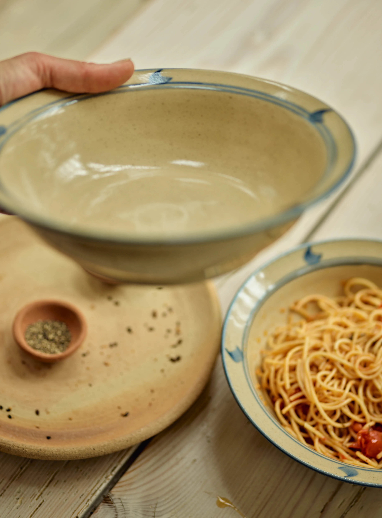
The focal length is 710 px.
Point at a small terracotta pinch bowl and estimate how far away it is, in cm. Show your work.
Position in the image: (50, 314)
Edges: (13, 325), (86, 327)
Size in pixels = √((86 − 13)² + (327 − 325)²) = 73 px
Physical size ≈ 6.4 cm
Distance from the camera = focal length × physical size / size in pixels = 710 × 6.4 / 73 = 62.2 cm
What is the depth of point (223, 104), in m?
0.510
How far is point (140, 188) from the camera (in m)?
0.503
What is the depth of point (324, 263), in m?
0.641
